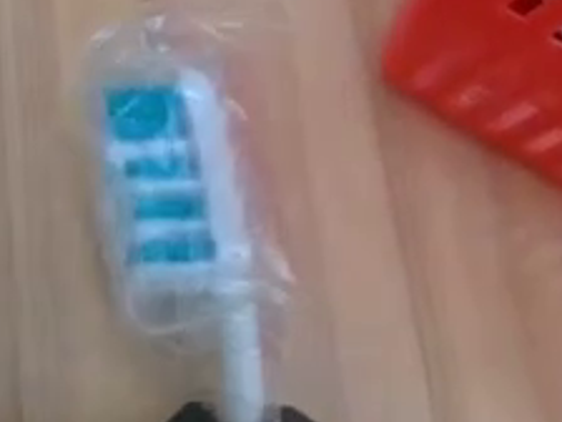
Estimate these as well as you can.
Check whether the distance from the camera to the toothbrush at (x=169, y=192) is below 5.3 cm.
No
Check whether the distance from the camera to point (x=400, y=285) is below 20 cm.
Yes
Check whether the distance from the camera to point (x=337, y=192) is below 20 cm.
Yes
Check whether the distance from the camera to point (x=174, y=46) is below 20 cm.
Yes
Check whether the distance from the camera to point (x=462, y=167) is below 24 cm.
Yes
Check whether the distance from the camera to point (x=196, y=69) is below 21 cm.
Yes
